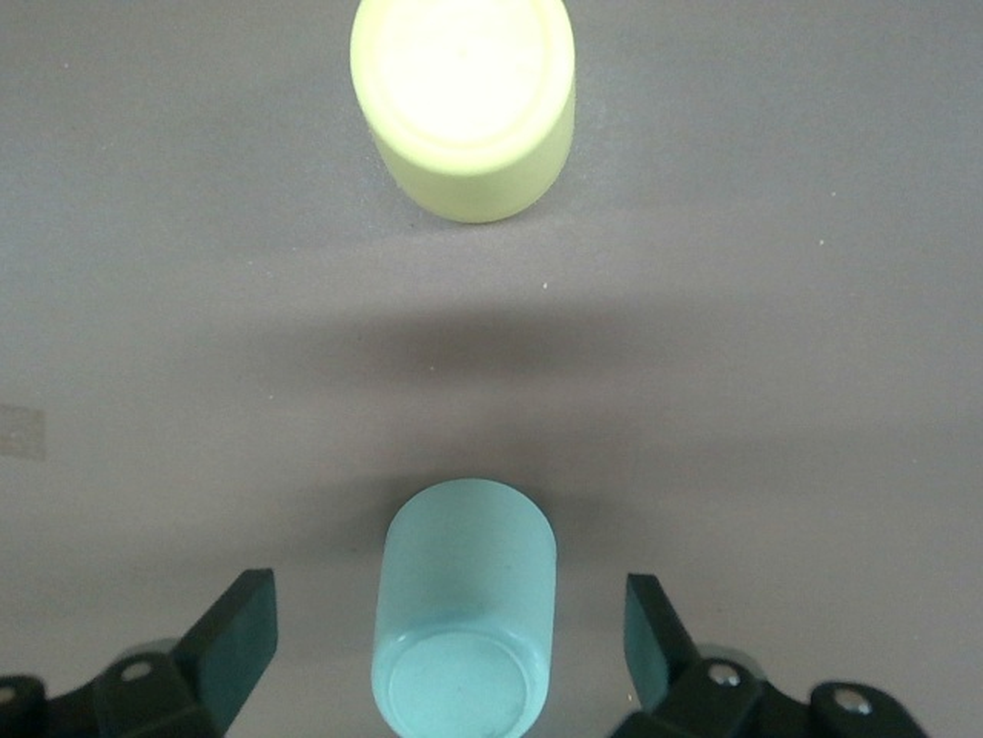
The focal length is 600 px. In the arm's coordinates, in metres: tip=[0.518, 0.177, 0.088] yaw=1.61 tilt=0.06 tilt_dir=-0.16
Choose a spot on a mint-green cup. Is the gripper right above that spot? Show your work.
Mint-green cup: pixel (469, 561)
Going straight down, the gripper lands at: (469, 479)
Error right in the picture ≈ 0.002 m
Error up in the picture ≈ -0.011 m
Picture right, in the arm's axes = (cos(yaw), sin(yaw)) = (cos(1.61), sin(1.61)) = (-0.039, 0.999)
Picture up, in the arm's axes = (-sin(yaw), cos(yaw)) = (-0.999, -0.039)
Move = error right · picture right + error up · picture up = 0.002 · (-0.039, 0.999) + (-0.011) · (-0.999, -0.039) = (0.011, 0.002) m
Goal = tip + move = (0.518, 0.177) + (0.011, 0.002) = (0.529, 0.179) m
Length of the move = √(0.011² + 0.002²) = 0.011 m
Lined up (within 0.02 m)? 0.011 < 0.02, so yes
